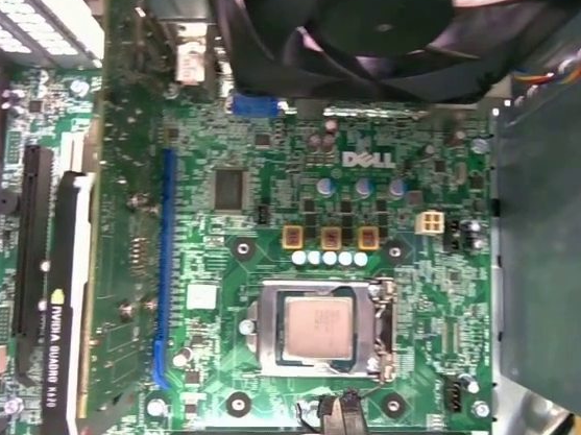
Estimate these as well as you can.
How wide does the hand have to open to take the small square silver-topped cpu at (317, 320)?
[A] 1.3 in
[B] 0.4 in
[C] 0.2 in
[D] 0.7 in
A

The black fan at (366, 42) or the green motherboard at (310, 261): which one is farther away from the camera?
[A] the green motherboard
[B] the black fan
A

